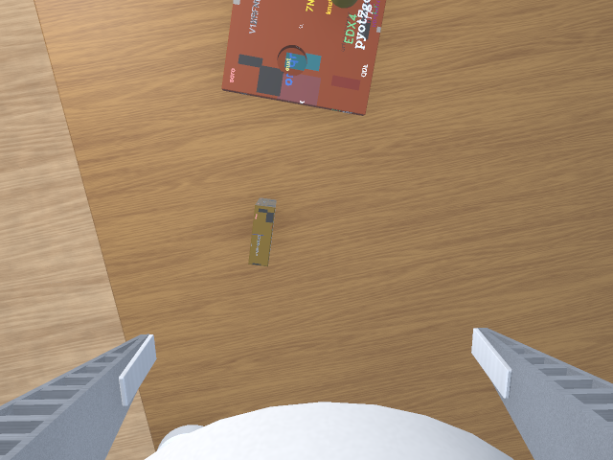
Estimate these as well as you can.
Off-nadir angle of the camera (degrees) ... 9
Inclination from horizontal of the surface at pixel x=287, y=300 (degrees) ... 0
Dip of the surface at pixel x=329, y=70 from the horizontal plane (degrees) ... 0
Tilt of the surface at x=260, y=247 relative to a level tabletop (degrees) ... 0
